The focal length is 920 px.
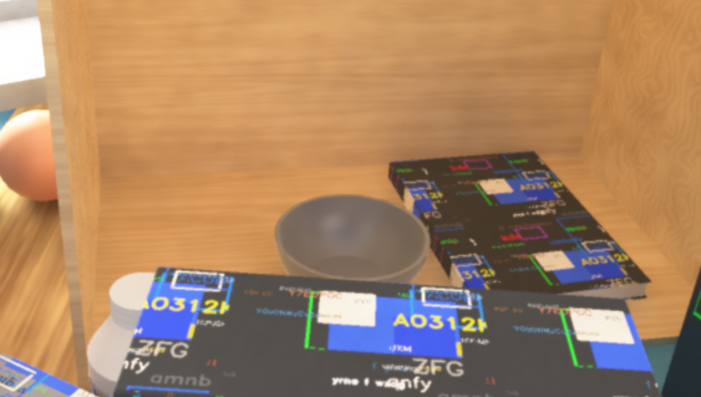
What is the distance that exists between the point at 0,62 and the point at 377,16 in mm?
430

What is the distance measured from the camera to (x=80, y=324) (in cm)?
52.0

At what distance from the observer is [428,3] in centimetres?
73.0

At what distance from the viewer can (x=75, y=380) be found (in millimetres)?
561

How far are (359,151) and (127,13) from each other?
0.734ft

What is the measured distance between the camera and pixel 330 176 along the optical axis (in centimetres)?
77.9

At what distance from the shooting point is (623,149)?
0.760m

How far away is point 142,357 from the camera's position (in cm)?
27.6

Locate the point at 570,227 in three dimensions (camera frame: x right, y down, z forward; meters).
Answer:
(0.168, 0.022, 0.707)

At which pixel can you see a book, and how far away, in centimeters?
(513, 227), 70.1 centimeters

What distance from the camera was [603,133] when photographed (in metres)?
0.792

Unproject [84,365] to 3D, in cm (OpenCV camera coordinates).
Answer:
(-15.3, 9.6, 53.5)

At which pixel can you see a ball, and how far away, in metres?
(28, 157), 0.684 metres

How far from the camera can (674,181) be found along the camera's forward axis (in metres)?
0.688

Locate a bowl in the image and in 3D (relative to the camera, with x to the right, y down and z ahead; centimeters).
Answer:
(351, 239), at (0.1, 3.0, 67.6)
